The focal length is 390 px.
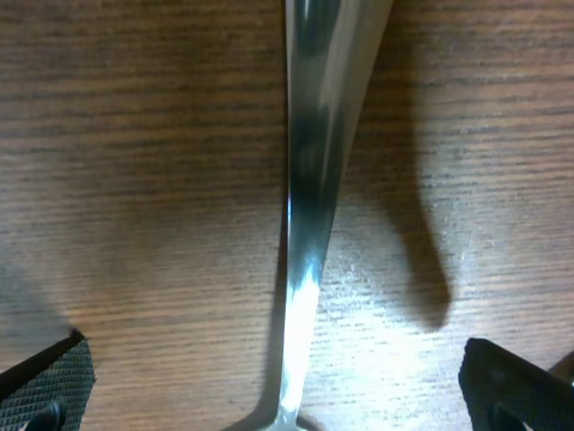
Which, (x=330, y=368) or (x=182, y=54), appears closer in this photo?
(x=182, y=54)

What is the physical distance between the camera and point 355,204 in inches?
3.27

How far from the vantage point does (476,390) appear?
0.090 meters

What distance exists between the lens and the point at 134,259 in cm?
8.3

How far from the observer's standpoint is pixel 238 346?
0.325ft

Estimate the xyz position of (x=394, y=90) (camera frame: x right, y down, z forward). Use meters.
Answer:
(0.020, -0.023, 0.073)

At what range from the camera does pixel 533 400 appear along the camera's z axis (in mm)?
71

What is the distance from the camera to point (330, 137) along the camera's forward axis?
7.5cm

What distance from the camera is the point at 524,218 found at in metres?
0.091

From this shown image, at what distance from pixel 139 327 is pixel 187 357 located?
15mm

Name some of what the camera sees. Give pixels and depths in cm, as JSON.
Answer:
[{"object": "steel handle", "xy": [304, 180], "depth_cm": 7.8}]

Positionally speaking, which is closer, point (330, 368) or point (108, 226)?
point (108, 226)

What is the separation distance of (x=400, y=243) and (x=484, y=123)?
30 millimetres

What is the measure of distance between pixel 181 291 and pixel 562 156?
88 millimetres

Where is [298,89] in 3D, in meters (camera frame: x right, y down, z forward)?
(0.002, -0.023, 0.070)

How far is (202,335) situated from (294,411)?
0.039m

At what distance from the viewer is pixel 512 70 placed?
0.241ft
